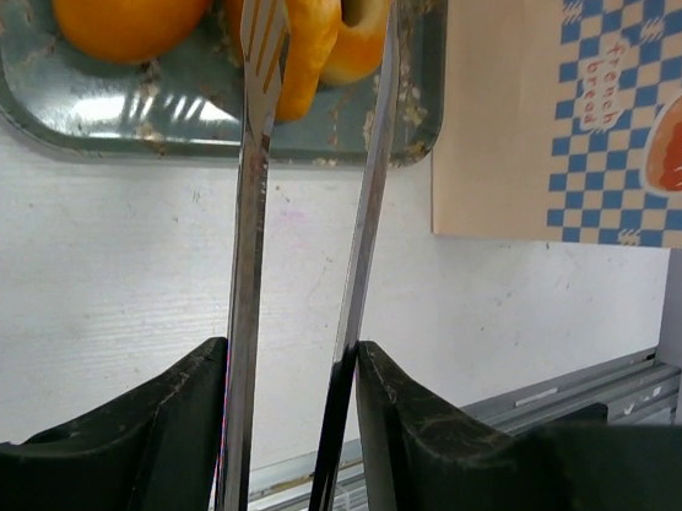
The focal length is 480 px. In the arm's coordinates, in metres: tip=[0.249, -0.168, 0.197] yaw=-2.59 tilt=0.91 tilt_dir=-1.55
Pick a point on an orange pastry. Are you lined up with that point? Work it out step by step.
Orange pastry: pixel (114, 28)
Spot straight below the gripper: (144, 290)
Offset right in the image: about -0.022 m
Offset up in the image: about 0.134 m
Image right, in the arm's axes = (cos(yaw), sin(yaw)) = (cos(-2.59), sin(-2.59)) = (-0.852, -0.524)
Image up, in the arm's axes = (-sin(yaw), cos(yaw)) = (0.524, -0.852)
Move = offset right * image right + offset up * image up = -0.022 * (-0.852, -0.524) + 0.134 * (0.524, -0.852) = (0.089, -0.103) m
Target = tip + move = (0.249, -0.168) + (0.089, -0.103) = (0.338, -0.271) m
Distance to move = sqrt(0.089^2 + (-0.103)^2) = 0.136 m
Lined up (within 0.02 m)? 0.136 >= 0.02, so no
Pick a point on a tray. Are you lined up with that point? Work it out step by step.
Tray: pixel (172, 107)
Spot straight below the gripper: (144, 290)
Offset right in the image: about 0.018 m
Offset up in the image: about 0.111 m
Image right, in the arm's axes = (cos(yaw), sin(yaw)) = (cos(-2.59), sin(-2.59)) = (-0.852, -0.524)
Image up, in the arm's axes = (-sin(yaw), cos(yaw)) = (0.524, -0.852)
Move = offset right * image right + offset up * image up = 0.018 * (-0.852, -0.524) + 0.111 * (0.524, -0.852) = (0.043, -0.104) m
Target = tip + move = (0.249, -0.168) + (0.043, -0.104) = (0.292, -0.272) m
Distance to move = sqrt(0.043^2 + (-0.104)^2) = 0.113 m
Lined up (within 0.02 m)? 0.113 >= 0.02, so no
